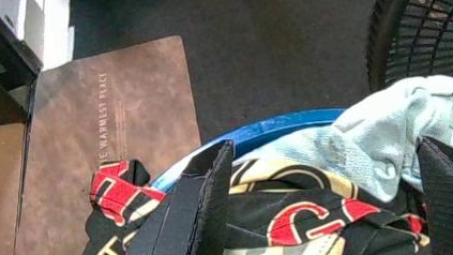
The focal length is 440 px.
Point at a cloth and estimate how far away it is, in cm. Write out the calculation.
Location: (367, 146)
Edges: (395, 194), (424, 77)
Span in the image = √((424 - 395)² + (194 - 77)²) = 121 px
Real span ≈ 8.0 cm
Depth = focal length × real span / span in the image = 440 × 8.0 / 121 = 29.1 cm
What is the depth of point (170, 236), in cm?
7.7
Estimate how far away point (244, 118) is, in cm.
92.1
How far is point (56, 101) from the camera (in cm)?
99.3
